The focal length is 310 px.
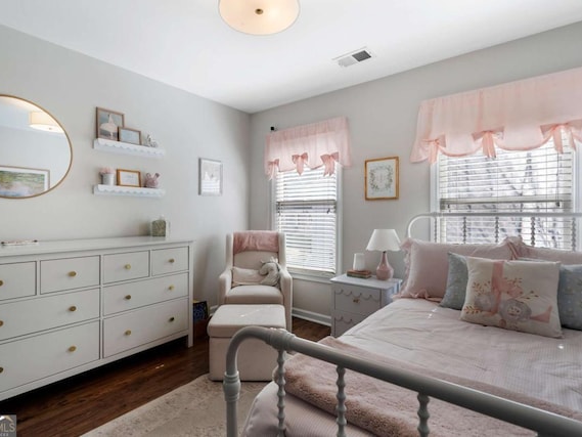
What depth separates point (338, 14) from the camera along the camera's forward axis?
2045 mm

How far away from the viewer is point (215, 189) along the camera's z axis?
11.7 feet

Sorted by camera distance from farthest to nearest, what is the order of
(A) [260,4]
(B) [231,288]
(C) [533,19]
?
(B) [231,288]
(C) [533,19]
(A) [260,4]

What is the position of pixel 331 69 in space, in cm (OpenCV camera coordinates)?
(37, -136, 281)

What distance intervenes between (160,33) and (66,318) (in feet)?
6.90

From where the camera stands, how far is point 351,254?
127 inches

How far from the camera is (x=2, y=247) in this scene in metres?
1.93

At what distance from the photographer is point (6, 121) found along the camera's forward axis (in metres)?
2.11

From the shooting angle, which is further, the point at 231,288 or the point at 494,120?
the point at 231,288

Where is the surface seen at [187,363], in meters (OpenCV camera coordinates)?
(-0.84, 1.18, 2.46)

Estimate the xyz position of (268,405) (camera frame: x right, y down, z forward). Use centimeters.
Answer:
(-7, 60, 98)

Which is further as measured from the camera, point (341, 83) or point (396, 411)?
point (341, 83)

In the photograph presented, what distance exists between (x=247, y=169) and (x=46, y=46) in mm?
2257

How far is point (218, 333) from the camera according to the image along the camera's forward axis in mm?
2165

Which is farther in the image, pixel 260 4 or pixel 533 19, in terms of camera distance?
pixel 533 19

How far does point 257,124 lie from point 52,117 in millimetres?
2201

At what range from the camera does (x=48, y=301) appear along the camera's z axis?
1.92 m

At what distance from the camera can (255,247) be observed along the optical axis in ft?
10.9

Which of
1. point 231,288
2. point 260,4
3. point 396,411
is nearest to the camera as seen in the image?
point 396,411

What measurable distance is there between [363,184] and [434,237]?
2.71ft

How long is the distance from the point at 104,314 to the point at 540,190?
10.9 feet

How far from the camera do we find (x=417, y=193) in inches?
110

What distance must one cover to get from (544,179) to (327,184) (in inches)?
71.3
